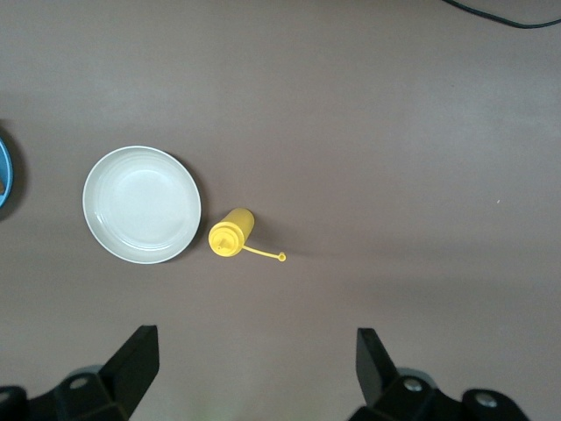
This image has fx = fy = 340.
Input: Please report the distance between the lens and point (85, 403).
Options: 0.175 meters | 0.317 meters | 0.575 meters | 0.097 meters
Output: 0.097 meters
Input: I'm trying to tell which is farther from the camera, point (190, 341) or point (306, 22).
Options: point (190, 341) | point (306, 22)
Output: point (190, 341)
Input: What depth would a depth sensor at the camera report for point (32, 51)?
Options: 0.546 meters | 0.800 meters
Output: 0.546 meters
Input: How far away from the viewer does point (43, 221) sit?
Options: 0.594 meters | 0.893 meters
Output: 0.594 meters
